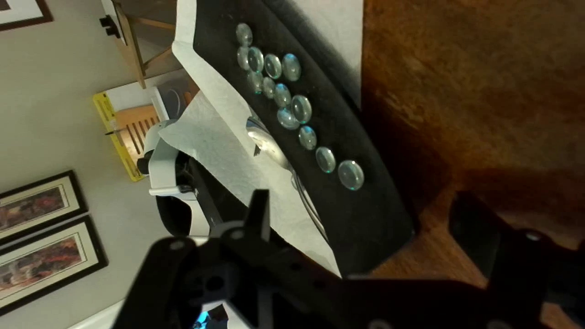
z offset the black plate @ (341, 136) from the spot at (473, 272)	31 millimetres
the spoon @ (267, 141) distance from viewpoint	304 millimetres
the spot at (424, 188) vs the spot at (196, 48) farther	the spot at (196, 48)
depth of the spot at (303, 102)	232 millimetres
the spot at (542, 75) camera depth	121 millimetres
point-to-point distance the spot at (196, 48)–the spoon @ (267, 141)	113 millimetres
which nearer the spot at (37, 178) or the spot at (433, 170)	the spot at (433, 170)
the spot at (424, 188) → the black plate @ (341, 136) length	58 millimetres
